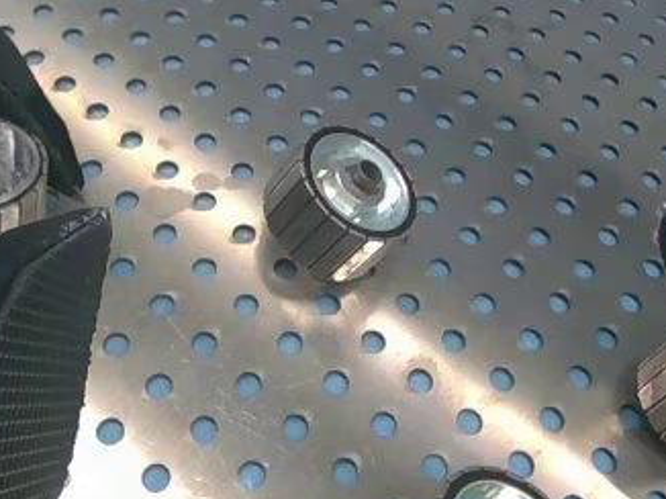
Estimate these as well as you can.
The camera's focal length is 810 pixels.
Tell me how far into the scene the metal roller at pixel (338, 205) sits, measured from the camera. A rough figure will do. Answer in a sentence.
I'd say 22 cm.
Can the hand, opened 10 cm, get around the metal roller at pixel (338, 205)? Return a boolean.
True
